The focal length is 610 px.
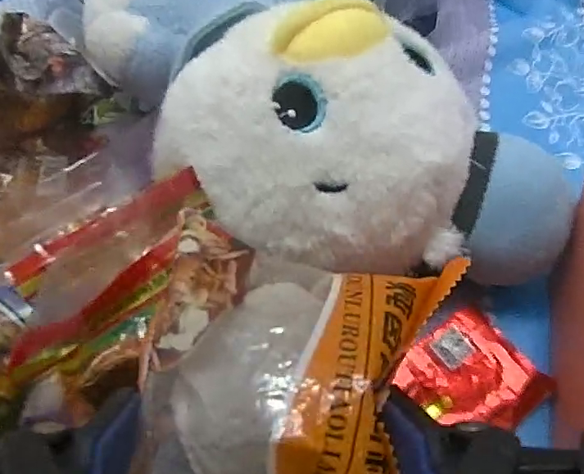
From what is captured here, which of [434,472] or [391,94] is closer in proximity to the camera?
[434,472]

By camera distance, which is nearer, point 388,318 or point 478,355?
point 388,318

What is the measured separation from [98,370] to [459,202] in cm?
14.4

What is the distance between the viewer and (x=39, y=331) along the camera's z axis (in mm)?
201

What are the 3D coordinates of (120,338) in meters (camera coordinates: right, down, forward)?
(-0.058, 0.034, 0.198)

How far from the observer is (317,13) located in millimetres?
214

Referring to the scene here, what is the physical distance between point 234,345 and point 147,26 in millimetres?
183

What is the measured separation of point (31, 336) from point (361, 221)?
12.4cm

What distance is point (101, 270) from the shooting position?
0.213m

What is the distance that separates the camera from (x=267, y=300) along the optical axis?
138 mm

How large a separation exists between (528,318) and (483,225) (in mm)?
58

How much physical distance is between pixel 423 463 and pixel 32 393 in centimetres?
15.4

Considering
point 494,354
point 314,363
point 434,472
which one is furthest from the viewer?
point 494,354

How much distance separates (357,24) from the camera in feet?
0.707

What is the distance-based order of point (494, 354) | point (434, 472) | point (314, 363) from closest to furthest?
point (434, 472) < point (314, 363) < point (494, 354)

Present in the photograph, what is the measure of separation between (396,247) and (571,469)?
142mm

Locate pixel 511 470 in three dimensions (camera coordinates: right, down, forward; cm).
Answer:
(3.2, 3.4, 8.0)

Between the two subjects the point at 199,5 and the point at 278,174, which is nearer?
the point at 278,174

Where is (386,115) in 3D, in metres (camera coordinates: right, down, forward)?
(0.033, -0.043, 0.210)

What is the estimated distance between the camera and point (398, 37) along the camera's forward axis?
8.99 inches

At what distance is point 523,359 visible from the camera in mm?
236

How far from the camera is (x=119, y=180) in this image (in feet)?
1.032

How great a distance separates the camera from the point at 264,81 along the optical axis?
0.215 metres
